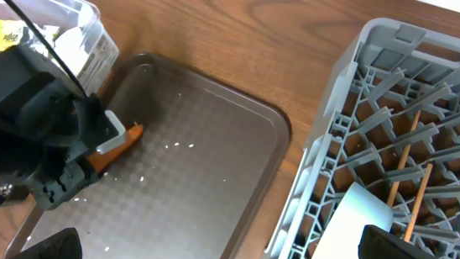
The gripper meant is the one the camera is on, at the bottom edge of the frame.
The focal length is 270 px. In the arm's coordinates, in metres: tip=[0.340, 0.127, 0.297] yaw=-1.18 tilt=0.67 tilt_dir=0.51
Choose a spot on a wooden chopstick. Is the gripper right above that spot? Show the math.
Wooden chopstick: pixel (429, 166)
Going straight down, the gripper lands at: (240, 225)
Error right in the image: about 0.248 m
Error up in the image: about 0.077 m
Image right, in the arm's axes = (cos(yaw), sin(yaw)) = (cos(-1.18), sin(-1.18)) = (0.381, -0.925)
Image up, in the arm's axes = (-sin(yaw), cos(yaw)) = (0.925, 0.381)
Move = error right * image right + error up * image up = 0.248 * (0.381, -0.925) + 0.077 * (0.925, 0.381) = (0.166, -0.200) m
Target = tip + move = (0.340, 0.127) + (0.166, -0.200) = (0.506, -0.073) m
Length of the move = sqrt(0.166^2 + (-0.200)^2) = 0.260 m
Lined up (within 0.02 m)? 0.260 >= 0.02, so no
